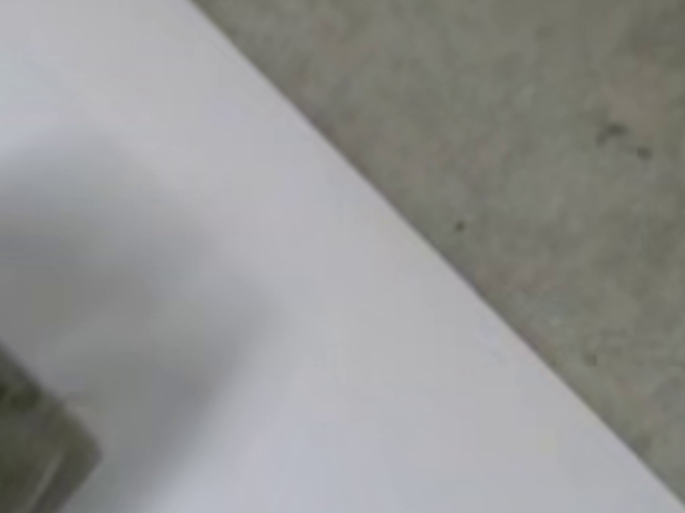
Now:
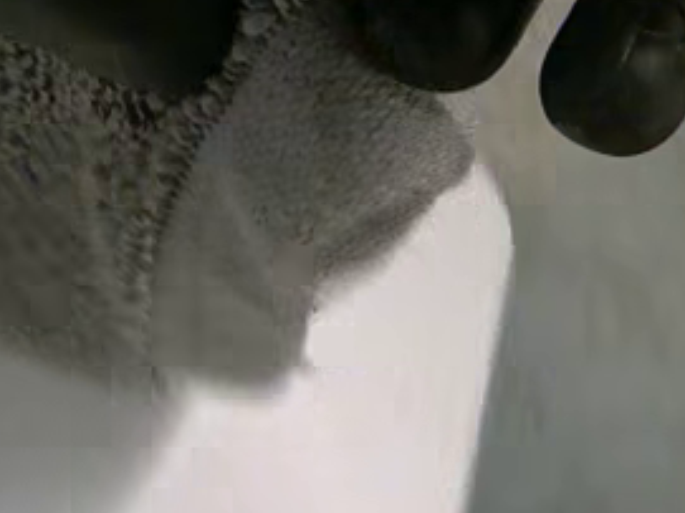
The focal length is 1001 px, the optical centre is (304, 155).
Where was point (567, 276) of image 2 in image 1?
out of view
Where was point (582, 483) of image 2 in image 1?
out of view
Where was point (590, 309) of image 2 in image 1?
out of view
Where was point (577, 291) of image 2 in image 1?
out of view
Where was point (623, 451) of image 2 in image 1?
out of view
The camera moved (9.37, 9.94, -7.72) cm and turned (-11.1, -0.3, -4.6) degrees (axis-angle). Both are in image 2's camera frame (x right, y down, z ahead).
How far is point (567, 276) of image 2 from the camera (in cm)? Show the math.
Same point in image 1: out of view, so can't triangulate
Depth ≈ 63.4 cm
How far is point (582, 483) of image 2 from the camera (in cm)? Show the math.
Same point in image 1: out of view, so can't triangulate
Depth ≈ 68.3 cm
